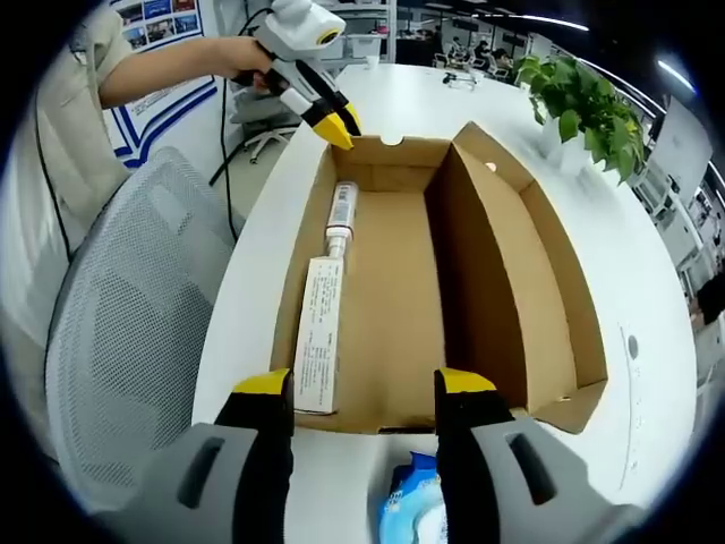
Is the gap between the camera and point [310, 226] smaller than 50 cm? Yes
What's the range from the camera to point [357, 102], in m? 0.573 m
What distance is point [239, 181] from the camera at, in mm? 1657 mm
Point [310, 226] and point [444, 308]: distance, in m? 0.151 m
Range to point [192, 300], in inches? 9.6 in
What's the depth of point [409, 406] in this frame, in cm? 17.8 cm
